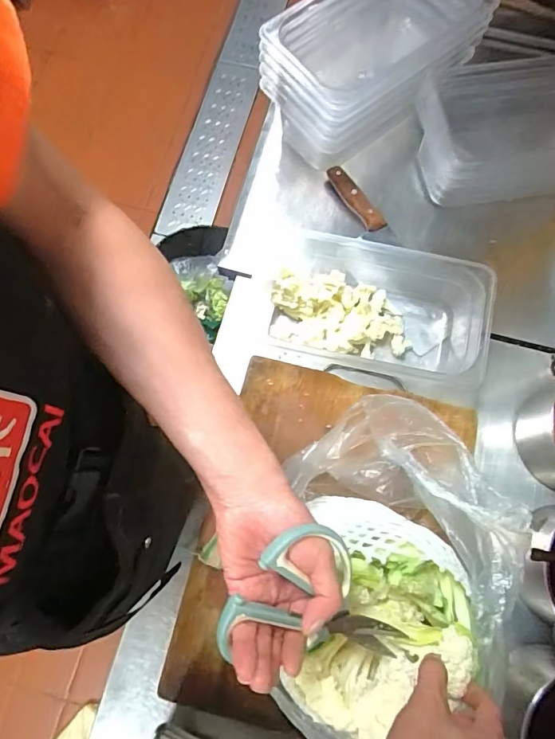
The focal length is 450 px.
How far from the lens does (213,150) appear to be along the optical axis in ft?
5.95

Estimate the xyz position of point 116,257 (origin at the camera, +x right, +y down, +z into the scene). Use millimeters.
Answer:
(-108, -75, 304)

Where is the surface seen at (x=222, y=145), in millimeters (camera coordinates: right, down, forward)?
(-220, -902, 1817)

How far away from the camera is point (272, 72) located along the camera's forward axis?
0.66 meters

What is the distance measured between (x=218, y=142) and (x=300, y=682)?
1.88 m

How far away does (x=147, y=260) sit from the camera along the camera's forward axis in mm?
318

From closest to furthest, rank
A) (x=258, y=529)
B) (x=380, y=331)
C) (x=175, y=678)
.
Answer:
(x=258, y=529)
(x=175, y=678)
(x=380, y=331)

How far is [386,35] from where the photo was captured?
792 mm

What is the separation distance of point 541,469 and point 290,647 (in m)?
0.48

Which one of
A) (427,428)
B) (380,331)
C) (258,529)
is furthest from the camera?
(380,331)

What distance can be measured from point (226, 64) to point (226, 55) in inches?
2.27

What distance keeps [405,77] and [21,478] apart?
2.278 ft

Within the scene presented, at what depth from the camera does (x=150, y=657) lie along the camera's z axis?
578 millimetres

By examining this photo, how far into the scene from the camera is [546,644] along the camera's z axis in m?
0.57

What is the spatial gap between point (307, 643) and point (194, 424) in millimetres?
191

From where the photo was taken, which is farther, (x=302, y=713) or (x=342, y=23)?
(x=342, y=23)

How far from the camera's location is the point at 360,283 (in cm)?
69.8

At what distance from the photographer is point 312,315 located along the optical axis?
681 mm

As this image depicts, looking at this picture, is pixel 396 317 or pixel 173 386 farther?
pixel 396 317

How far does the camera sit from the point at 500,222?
0.80 metres

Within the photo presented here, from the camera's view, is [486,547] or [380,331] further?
[380,331]

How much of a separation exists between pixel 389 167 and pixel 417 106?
0.11 metres

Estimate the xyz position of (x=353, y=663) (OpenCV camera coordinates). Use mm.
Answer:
(74, 285, 438)
